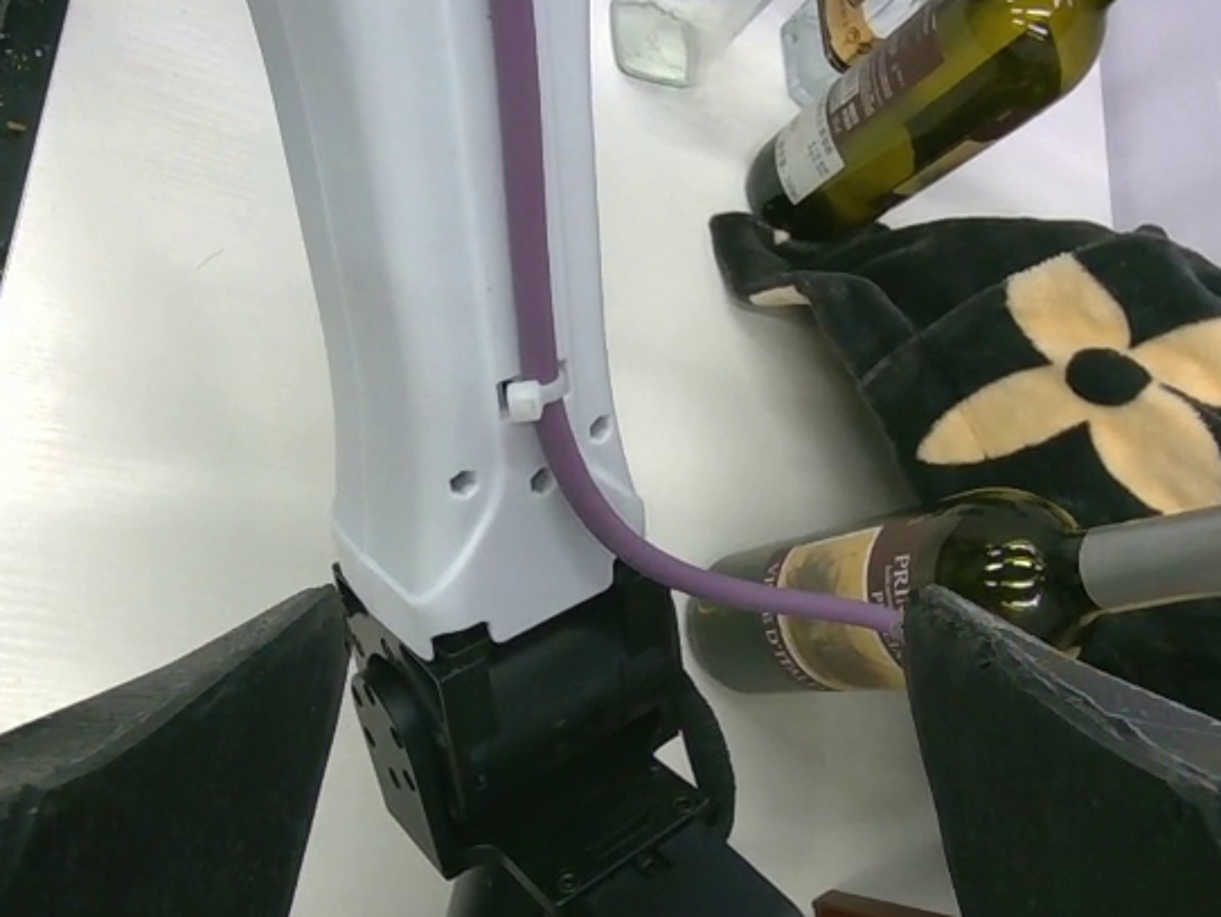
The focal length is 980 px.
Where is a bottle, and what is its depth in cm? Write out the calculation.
Position in the image: (992, 52)
Endpoints: (912, 19), (1004, 134)
Span in the image = √((1004 − 912)² + (134 − 19)²) = 147 px
True span ≈ 7.0 cm
Distance = focal length × true span / span in the image = 980 × 7.0 / 147 = 46.7 cm
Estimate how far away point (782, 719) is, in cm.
52.2
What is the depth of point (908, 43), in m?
0.467
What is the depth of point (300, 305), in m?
0.445
